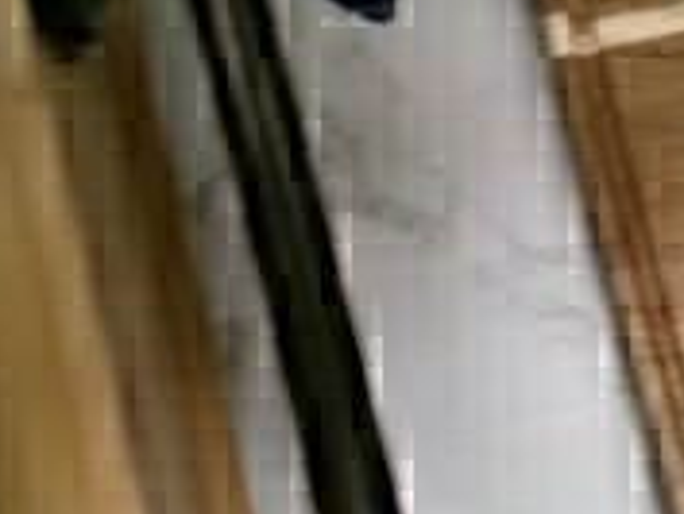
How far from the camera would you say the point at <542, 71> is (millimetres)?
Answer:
Around 393 millimetres
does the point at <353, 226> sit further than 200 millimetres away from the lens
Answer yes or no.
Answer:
Yes
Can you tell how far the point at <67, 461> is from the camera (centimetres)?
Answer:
Around 25.0 centimetres
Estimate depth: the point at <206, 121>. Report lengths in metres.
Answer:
Around 0.401 metres
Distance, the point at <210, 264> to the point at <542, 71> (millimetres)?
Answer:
Around 126 millimetres
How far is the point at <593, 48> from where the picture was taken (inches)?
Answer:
Around 14.9 inches
